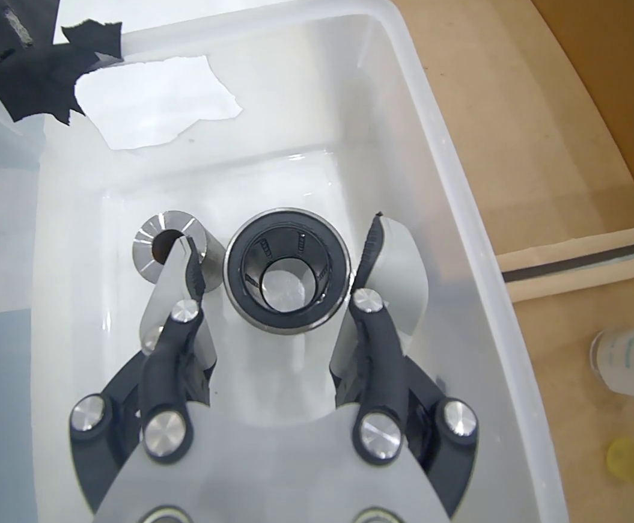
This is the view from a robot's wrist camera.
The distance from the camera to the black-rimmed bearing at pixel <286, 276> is 0.183m.
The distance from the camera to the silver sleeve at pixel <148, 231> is 0.134m.
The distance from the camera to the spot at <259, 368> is 0.175m.
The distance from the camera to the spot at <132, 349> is 0.172m.
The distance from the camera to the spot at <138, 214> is 0.187m.
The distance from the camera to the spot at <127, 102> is 0.125m.
